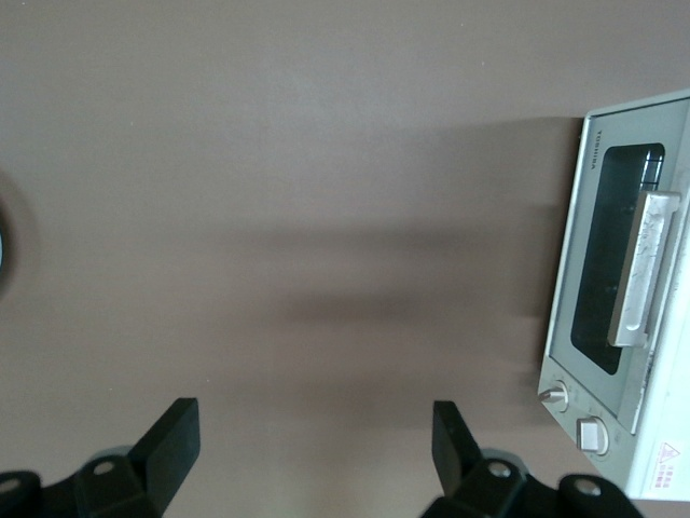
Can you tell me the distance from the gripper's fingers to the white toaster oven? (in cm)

about 37 cm

